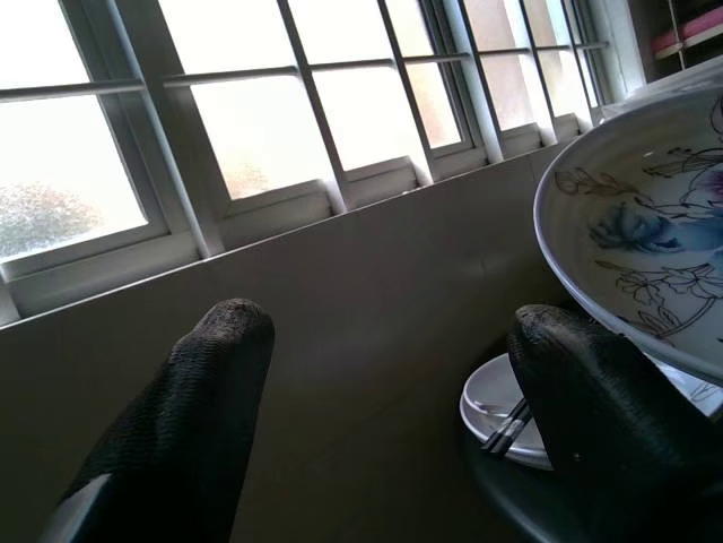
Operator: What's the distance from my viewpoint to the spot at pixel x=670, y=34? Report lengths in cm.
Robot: 110.1 cm
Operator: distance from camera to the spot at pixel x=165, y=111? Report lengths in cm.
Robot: 49.3 cm
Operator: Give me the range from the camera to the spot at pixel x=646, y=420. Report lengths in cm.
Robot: 6.1 cm
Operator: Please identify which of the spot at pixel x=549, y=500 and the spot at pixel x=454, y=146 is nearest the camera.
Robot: the spot at pixel x=549, y=500
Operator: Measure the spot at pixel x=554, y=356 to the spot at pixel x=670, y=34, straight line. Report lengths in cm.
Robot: 136.9 cm
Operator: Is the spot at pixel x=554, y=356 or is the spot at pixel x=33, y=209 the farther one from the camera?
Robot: the spot at pixel x=33, y=209
